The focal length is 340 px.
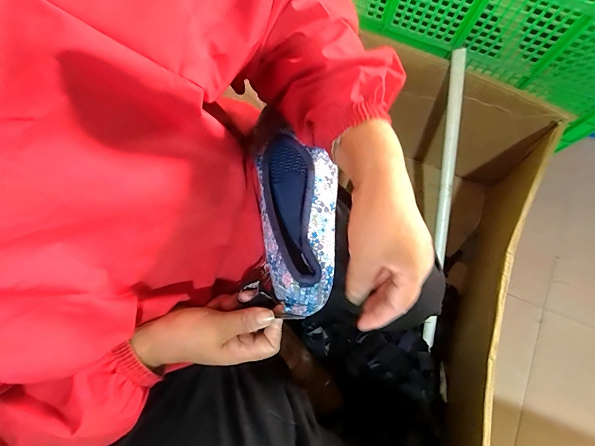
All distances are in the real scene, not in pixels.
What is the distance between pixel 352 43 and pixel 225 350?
306 mm

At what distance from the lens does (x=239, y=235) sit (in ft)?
1.307

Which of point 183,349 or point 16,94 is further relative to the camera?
point 183,349

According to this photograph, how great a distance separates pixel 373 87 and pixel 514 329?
811 mm

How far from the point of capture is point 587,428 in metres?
0.748

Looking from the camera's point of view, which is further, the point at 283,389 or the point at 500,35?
the point at 500,35

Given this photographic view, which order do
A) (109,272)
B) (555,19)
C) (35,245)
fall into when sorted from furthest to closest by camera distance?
1. (555,19)
2. (109,272)
3. (35,245)

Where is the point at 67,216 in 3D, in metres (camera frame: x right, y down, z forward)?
(-0.154, -0.005, 0.228)

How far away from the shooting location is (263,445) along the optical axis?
0.366 meters

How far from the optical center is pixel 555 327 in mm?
819

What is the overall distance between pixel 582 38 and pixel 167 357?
76.8 cm

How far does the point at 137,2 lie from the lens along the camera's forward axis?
196 millimetres

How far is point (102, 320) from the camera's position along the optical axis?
0.912ft

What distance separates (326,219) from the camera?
1.223ft

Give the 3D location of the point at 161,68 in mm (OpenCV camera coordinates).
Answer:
(-84, -95, 211)

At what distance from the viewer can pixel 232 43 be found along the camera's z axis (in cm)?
26.7

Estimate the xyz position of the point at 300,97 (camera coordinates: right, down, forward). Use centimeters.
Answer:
(0.2, -11.6, 31.5)

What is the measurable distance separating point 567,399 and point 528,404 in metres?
0.083

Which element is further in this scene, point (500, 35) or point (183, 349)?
point (500, 35)

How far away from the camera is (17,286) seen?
0.215 metres

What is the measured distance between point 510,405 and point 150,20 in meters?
0.962

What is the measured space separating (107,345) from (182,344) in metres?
0.061

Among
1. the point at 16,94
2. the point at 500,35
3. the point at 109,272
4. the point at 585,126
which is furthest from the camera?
the point at 585,126
